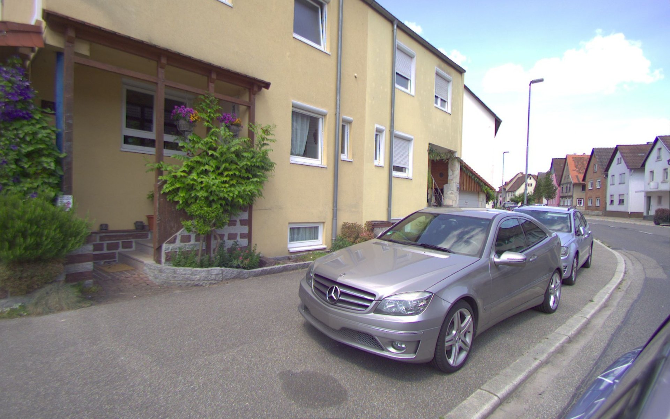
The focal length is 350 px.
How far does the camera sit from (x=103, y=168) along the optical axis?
6.36 meters

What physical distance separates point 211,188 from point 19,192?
234cm

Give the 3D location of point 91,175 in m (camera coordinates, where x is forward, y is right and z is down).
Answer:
(6.22, -4.29, -0.52)

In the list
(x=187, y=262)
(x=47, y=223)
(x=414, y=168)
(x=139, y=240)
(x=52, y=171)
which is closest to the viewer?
(x=47, y=223)

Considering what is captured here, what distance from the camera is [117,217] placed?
6.55 m

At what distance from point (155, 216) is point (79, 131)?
7.13 ft

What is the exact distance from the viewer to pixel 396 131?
11.0m

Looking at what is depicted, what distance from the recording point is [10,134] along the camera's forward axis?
433cm

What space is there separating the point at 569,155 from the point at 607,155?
18899 mm

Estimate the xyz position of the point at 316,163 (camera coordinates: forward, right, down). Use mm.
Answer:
(8383, -347, -966)

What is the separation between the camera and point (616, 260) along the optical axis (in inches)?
387

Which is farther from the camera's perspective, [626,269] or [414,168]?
[414,168]

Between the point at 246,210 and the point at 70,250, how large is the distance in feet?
10.00

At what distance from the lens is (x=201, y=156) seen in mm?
5903

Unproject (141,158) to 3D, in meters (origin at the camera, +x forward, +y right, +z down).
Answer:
(6.83, -3.73, -0.90)

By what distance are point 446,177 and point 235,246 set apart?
37.9ft

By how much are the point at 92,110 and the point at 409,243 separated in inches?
235

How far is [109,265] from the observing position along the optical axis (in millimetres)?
5993

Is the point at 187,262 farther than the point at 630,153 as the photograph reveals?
No

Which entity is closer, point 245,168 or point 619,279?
point 245,168

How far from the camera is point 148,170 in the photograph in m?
5.68

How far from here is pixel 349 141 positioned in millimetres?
9450

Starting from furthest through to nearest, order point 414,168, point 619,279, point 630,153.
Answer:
1. point 630,153
2. point 414,168
3. point 619,279
